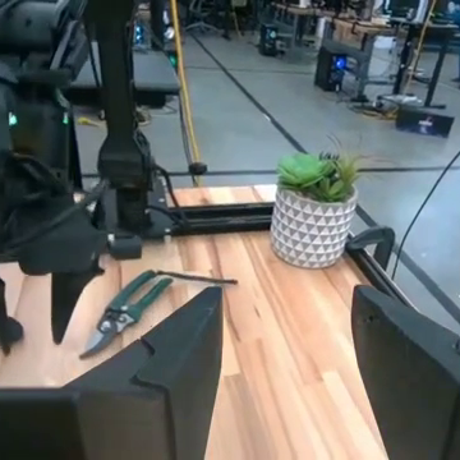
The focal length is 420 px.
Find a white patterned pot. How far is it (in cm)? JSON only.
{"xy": [309, 222], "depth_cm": 64.5}
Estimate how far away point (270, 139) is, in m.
3.786
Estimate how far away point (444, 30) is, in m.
4.310
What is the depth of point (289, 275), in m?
0.673
